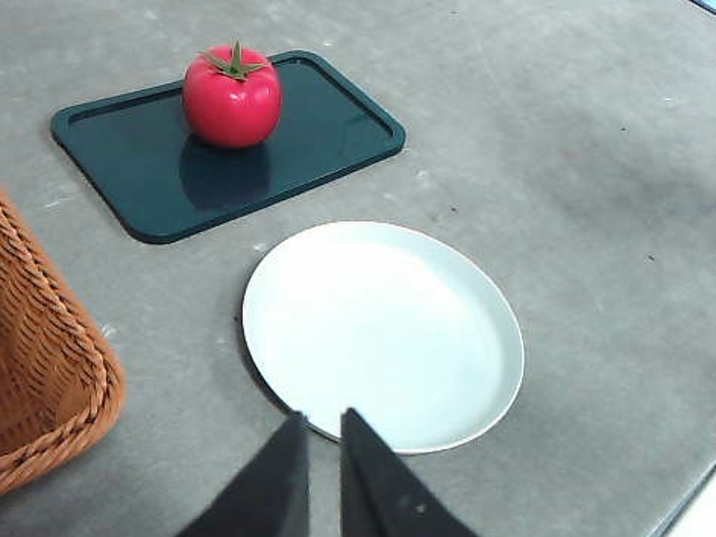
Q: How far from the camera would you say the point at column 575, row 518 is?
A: 408 millimeters
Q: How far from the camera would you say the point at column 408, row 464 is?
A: 407 millimeters
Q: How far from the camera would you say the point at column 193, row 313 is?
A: 447 millimeters
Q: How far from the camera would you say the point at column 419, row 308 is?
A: 486 millimeters
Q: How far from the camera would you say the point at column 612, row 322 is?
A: 522 millimeters
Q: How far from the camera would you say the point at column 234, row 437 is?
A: 394 millimeters
